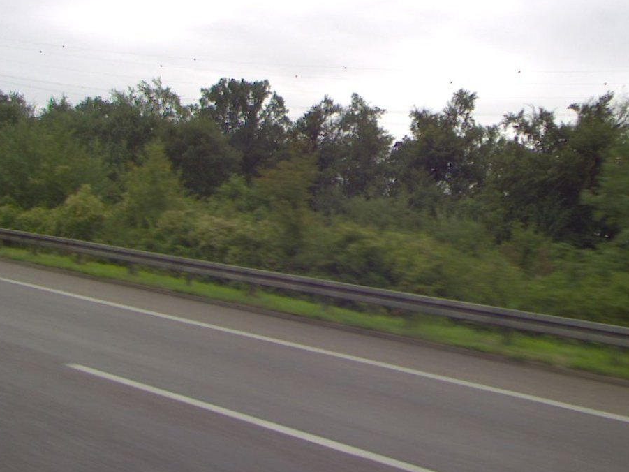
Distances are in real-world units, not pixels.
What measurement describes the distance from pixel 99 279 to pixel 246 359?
965 centimetres

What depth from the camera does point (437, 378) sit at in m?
8.97

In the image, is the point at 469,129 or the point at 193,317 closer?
the point at 193,317

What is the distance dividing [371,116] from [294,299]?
188ft

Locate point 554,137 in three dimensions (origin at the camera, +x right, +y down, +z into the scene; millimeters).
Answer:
(20508, -8076, 58108)

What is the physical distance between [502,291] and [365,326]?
5005 millimetres

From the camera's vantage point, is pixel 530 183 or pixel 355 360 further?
pixel 530 183

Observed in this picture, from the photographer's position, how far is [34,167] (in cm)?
2870

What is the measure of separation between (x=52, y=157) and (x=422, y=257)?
17.2 meters

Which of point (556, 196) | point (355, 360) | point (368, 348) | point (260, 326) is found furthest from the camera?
point (556, 196)

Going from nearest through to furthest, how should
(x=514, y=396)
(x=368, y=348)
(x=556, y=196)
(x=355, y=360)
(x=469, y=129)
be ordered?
(x=514, y=396) < (x=355, y=360) < (x=368, y=348) < (x=556, y=196) < (x=469, y=129)

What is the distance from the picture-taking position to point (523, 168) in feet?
197

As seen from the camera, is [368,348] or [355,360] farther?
[368,348]

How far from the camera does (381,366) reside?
9.35m

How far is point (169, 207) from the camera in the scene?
922 inches

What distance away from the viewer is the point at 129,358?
7753mm

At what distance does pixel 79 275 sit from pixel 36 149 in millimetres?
12940

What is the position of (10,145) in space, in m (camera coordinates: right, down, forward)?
(-12.63, -3.60, 29.26)

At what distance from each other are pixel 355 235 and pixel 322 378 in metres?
11.0

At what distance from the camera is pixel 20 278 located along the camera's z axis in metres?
15.0

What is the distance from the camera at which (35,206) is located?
2636 cm

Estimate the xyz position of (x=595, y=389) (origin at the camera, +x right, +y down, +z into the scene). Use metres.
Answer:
(3.99, 2.10, 9.61)

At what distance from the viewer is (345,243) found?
18910mm
